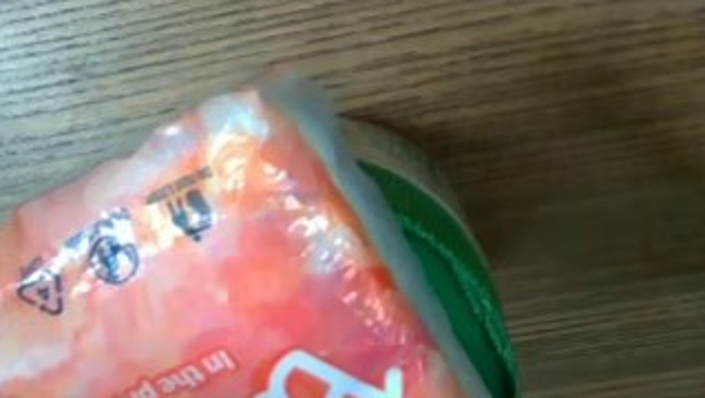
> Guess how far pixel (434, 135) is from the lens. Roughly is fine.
About 18 cm.
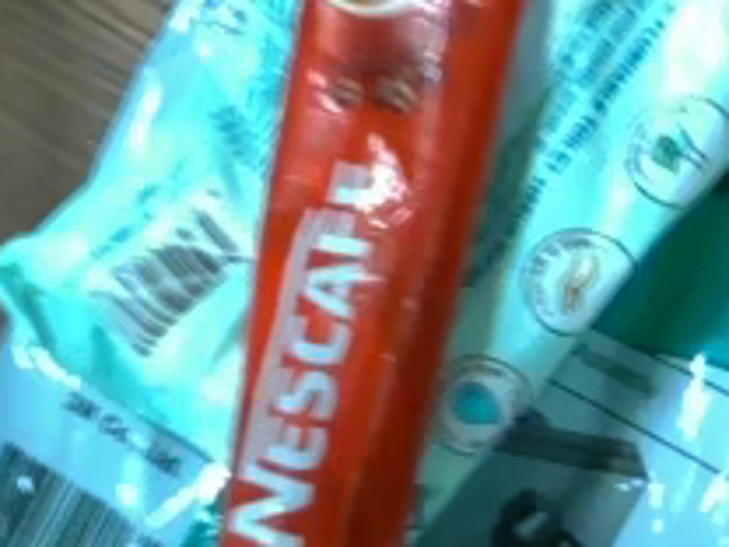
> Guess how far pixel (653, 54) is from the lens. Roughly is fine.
About 14 cm.
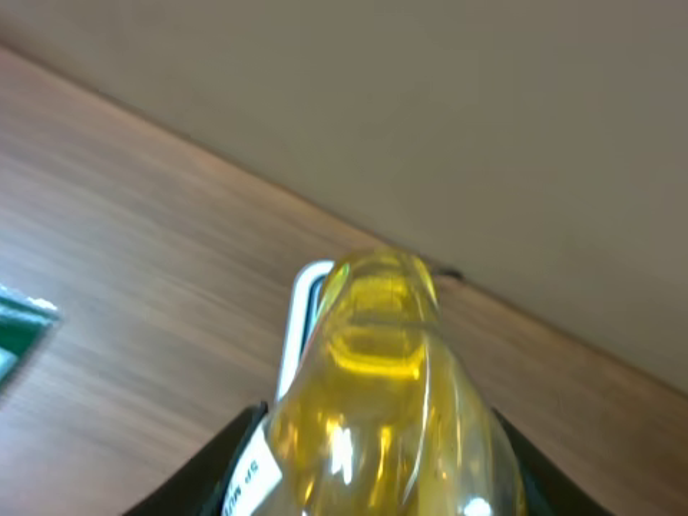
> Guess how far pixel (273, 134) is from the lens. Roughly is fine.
About 42 cm.
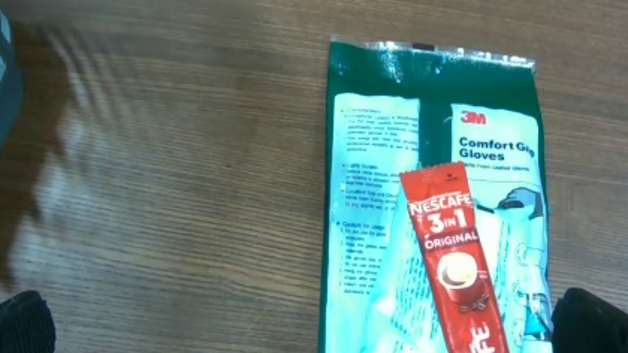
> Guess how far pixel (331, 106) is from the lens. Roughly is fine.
About 29 cm.
